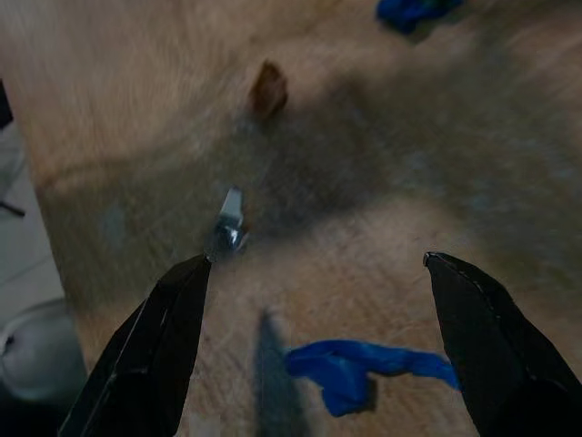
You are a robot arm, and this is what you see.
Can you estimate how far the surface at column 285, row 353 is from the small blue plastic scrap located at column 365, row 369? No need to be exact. 3 centimetres
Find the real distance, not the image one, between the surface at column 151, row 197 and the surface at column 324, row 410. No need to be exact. 12 centimetres
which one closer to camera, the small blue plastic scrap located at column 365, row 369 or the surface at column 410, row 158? the small blue plastic scrap located at column 365, row 369
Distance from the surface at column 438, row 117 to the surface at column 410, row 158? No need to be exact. 2 centimetres
